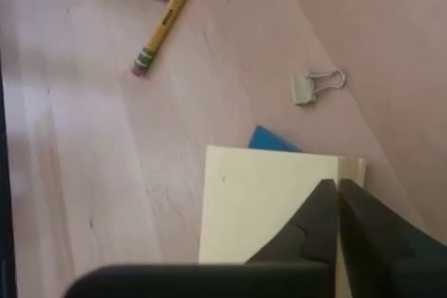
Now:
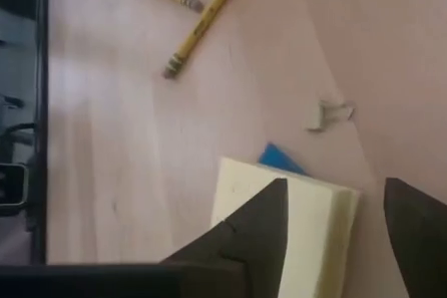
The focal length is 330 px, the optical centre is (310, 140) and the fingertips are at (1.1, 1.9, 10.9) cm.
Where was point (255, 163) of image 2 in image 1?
[244, 148]
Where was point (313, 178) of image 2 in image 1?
[309, 155]
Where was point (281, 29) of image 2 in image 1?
[258, 4]
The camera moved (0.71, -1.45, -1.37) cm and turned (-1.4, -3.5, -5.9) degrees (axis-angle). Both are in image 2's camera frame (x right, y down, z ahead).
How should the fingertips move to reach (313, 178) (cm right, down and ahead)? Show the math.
Match in image 1: (309, 155)
Lens distortion: small
With the camera's turn undone = (309, 155) rotated by (1.4, 3.5, 5.9) degrees = (328, 148)
Parallax in y = 148 - 178 = -30 px
Pixels from centre = 148 - 140 = 8 px
Depth = (focal length × move down - pixels from centre × move ahead) / parallax = (330 × (-1.45) - 8 × (-1.37)) / (-30) = (-478.5 - (-10.96)) / (-30) = -467.54 / (-30) = 15.6 cm
Right of the camera = (x - centre x) × depth / focal length = (313 - 310) × 15.6 / 330 = 0.1 cm
Down from the camera = (y - centre y) × depth / focal length = (178 - 140) × 15.6 / 330 = 1.8 cm
From the fingertips = (right, down, depth) - fingertips = (0.1, 1.8, 15.6) - (1.1, 1.9, 10.9) = (-1.0, -0.1, 4.7) cm
Between the fingers? no
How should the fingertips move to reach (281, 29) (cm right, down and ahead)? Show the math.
Match in image 1: (258, 4)
Lens distortion: small
With the camera's turn undone = (258, 4) rotated by (1.4, 3.5, 5.9) degrees = (293, -8)
Parallax in y = -8 - 29 = -37 px
Pixels from centre = -8 - 140 = -148 px
Depth = (focal length × move down - pixels from centre × move ahead) / parallax = (330 × (-1.45) - (-148) × (-1.37)) / (-37) = (-478.5 - 202.76) / (-37) = -681.26 / (-37) = 18.4 cm
Right of the camera = (x - centre x) × depth / focal length = (281 - 310) × 18.4 / 330 = -1.6 cm
Down from the camera = (y - centre y) × depth / focal length = (29 - 140) × 18.4 / 330 = -6.2 cm
From the fingertips = (right, down, depth) - fingertips = (-1.6, -6.2, 18.4) - (1.1, 1.9, 10.9) = (-2.7, -8.1, 7.5) cm
Between the fingers? no
